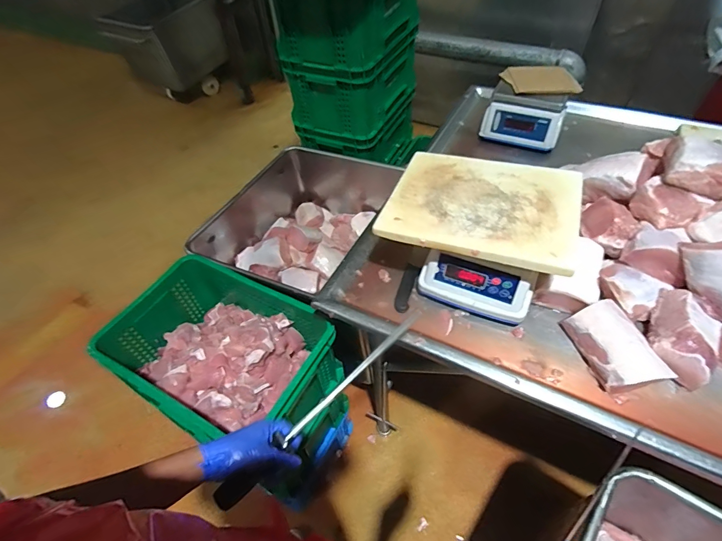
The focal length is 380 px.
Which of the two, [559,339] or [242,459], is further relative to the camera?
[559,339]

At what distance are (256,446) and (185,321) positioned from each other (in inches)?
30.17

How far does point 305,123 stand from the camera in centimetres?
157.7

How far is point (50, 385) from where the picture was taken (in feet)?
6.001

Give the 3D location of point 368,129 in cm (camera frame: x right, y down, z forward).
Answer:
(2.9, -54.6, 147.9)

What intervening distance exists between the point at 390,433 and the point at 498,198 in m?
1.060

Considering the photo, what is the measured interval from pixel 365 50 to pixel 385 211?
2.436ft

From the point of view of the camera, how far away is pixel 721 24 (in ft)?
3.943

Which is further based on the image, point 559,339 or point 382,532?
point 382,532

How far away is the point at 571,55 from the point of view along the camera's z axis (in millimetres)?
2027

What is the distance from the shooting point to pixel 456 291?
81.4 cm

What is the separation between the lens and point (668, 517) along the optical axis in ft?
2.871

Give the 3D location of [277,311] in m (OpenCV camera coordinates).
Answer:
(-0.230, 0.113, 1.055)

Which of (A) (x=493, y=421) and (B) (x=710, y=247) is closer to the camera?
(B) (x=710, y=247)

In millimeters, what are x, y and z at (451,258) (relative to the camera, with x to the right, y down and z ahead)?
(191, -26, 804)

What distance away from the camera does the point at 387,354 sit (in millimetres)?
1044

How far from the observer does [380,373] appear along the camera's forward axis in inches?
42.19

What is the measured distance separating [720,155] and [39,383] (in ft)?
8.685

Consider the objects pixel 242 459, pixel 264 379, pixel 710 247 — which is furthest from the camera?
pixel 264 379

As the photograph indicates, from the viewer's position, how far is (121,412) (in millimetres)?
1753

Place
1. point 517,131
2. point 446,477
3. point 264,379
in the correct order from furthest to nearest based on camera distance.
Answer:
point 446,477 → point 517,131 → point 264,379

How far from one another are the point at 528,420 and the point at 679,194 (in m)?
1.010

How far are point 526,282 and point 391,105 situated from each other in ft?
3.597
